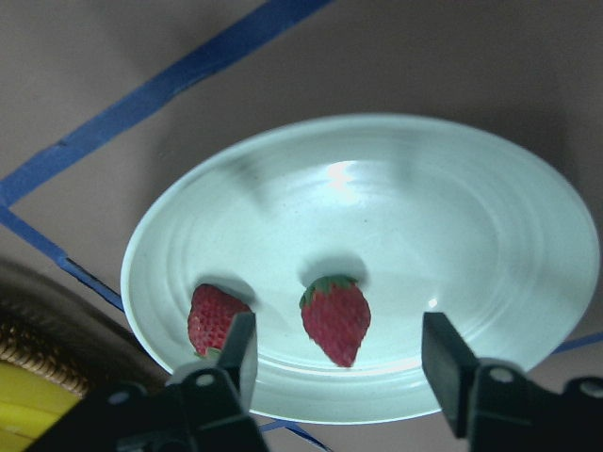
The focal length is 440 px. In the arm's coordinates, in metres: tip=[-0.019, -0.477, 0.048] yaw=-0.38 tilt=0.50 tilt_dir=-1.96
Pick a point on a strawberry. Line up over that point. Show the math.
Strawberry: pixel (335, 313)
Going straight down, the gripper lands at: (336, 252)
Gap right in the image ≈ 0.000 m
Gap up in the image ≈ -0.024 m
Image right, in the arm's axes = (cos(yaw), sin(yaw)) = (cos(-0.38), sin(-0.38)) = (0.929, -0.371)
Image up, in the arm's axes = (-sin(yaw), cos(yaw)) = (0.371, 0.929)
Move = gap right * image right + gap up * image up = 0.000 * (0.929, -0.371) + (-0.024) * (0.371, 0.929) = (-0.009, -0.022) m
Target = tip + move = (-0.019, -0.477) + (-0.009, -0.022) = (-0.028, -0.499) m
Distance to move = sqrt((-0.009)^2 + (-0.022)^2) = 0.024 m
Lined up to begin with (within 0.02 m)? 0.024 >= 0.02, so no
